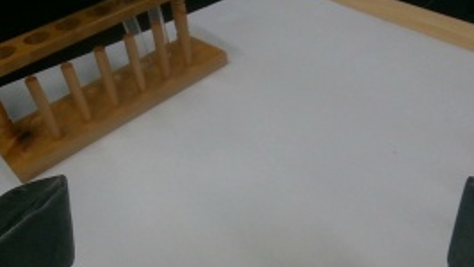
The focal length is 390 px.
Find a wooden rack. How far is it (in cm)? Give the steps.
Pixel: (38, 139)
Endpoints: (66, 18), (111, 128)
Size in the image = sqrt((111 - 66)**2 + (128 - 18)**2) = 119 px
Physical size ~ 10.3 cm
Distance = focal length * physical size / size in the image = 390 * 10.3 / 119 = 33.8 cm
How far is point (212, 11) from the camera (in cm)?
52.5
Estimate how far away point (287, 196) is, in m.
0.287
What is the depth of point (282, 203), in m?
0.282
